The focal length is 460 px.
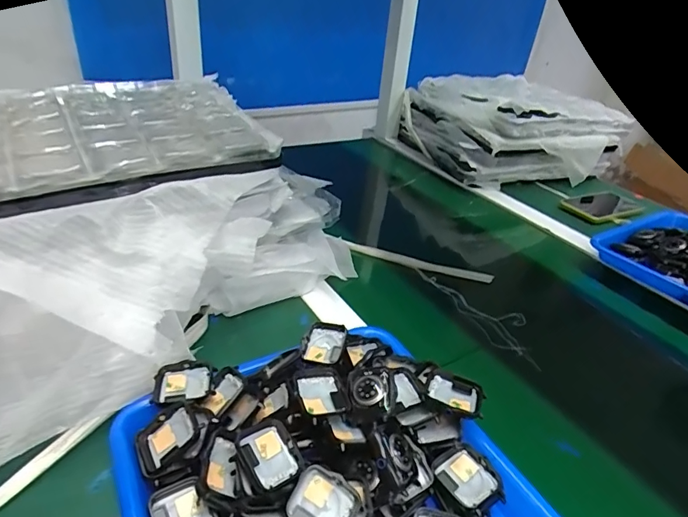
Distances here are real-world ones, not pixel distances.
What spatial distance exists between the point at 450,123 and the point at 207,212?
567 mm

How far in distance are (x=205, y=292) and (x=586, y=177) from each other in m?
0.747

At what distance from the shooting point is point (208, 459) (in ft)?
0.985

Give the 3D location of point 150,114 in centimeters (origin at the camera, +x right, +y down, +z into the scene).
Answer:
(-21.4, -15.9, 50.8)

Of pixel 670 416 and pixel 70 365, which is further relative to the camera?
pixel 670 416

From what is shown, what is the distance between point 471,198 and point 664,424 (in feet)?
1.875

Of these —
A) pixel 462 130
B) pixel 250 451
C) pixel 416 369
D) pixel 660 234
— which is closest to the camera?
pixel 250 451

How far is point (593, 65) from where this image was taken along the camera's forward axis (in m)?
2.044

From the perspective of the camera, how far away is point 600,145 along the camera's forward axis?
86.1 cm

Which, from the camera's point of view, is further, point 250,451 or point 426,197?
point 426,197

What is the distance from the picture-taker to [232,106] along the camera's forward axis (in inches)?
22.33

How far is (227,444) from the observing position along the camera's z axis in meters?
0.322

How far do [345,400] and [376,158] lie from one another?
2.533 feet

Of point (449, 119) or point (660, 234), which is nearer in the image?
point (660, 234)

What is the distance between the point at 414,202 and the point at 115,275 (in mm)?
699

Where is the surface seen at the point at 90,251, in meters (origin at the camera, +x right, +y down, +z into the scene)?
(-0.201, -0.006, 0.365)

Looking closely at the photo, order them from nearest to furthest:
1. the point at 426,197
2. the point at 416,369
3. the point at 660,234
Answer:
the point at 416,369, the point at 660,234, the point at 426,197

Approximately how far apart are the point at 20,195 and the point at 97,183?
55mm

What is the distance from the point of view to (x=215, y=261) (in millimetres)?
415

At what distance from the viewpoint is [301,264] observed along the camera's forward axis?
0.504 metres

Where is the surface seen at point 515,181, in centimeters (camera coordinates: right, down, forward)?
(31.2, -14.0, 83.6)

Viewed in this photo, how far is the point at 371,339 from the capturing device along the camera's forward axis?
428 millimetres

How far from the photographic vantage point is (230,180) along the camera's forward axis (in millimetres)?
420
